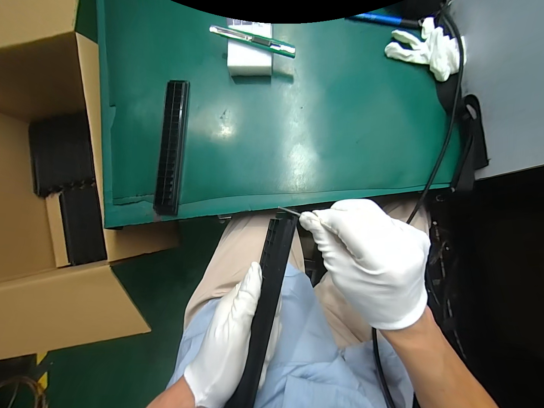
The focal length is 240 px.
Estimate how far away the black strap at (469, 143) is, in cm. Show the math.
Edge pixels: (475, 95), (466, 191)
Physical span parallel to the image plane ≈ 15.0 cm
Span in the image = √((475 − 466)² + (191 − 95)²) = 96 px
Depth = focal length × physical span ÷ span in the image = 240 × 15.0 ÷ 96 = 37.5 cm
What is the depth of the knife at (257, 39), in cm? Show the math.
Edge pixels: (210, 26), (295, 52)
Physical span parallel to the image plane ≈ 14.4 cm
Span in the image = √((295 − 210)² + (52 − 26)²) = 89 px
Depth = focal length × physical span ÷ span in the image = 240 × 14.4 ÷ 89 = 38.8 cm
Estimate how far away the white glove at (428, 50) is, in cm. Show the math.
Edge pixels: (391, 32), (459, 64)
Physical span parallel to the image plane ≈ 12.2 cm
Span in the image = √((459 − 391)² + (64 − 32)²) = 75 px
Depth = focal length × physical span ÷ span in the image = 240 × 12.2 ÷ 75 = 39.0 cm
